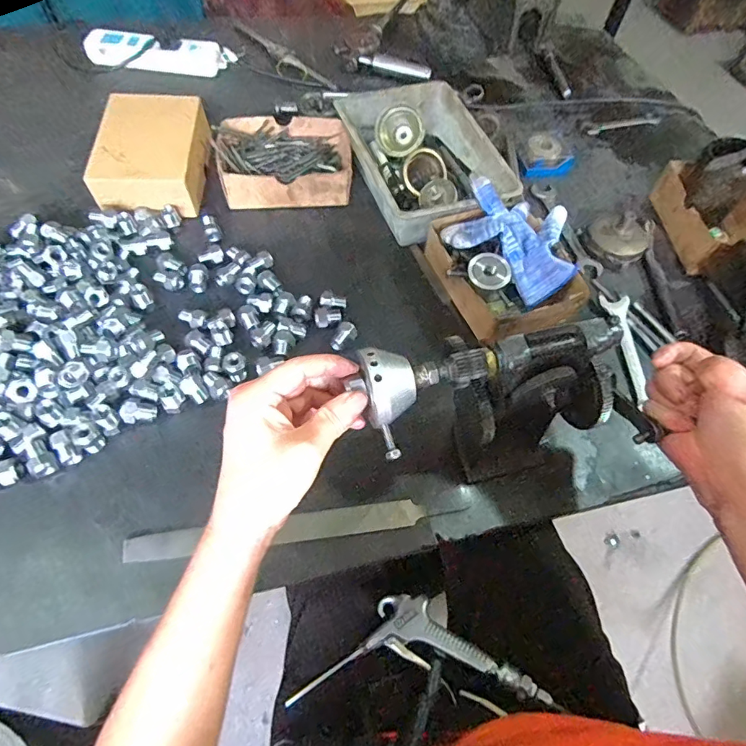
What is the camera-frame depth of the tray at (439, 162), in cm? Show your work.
Opposite edges: (354, 92), (420, 244)
Physical size parallel to the image plane ≈ 22.6 cm
Size in pixels = sqrt((420 - 354)^2 + (244 - 92)^2) = 166 px
Focal length ≈ 470 px
Distance from the camera = focal length * physical size / size in pixels = 470 * 22.6 / 166 = 64.0 cm
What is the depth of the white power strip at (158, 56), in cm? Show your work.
Opposite edges: (82, 43), (237, 60)
Physical size parallel to the image plane ≈ 25.0 cm
Size in pixels = sqrt((237 - 82)^2 + (60 - 43)^2) = 156 px
Distance from the camera = focal length * physical size / size in pixels = 470 * 25.0 / 156 = 75.3 cm
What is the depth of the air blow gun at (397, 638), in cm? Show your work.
Opposite edges: (284, 702), (558, 704)
Physical size parallel to the image plane ≈ 27.3 cm
Size in pixels = sqrt((558 - 284)^2 + (704 - 702)^2) = 274 px
Distance from the camera = focal length * physical size / size in pixels = 470 * 27.3 / 274 = 46.8 cm
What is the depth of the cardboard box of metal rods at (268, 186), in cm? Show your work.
Opposite edges: (216, 166), (352, 166)
Physical size parallel to the image plane ≈ 18.4 cm
Size in pixels = 352 - 216 = 136 px
Distance from the camera = focal length * physical size / size in pixels = 470 * 18.4 / 136 = 63.6 cm
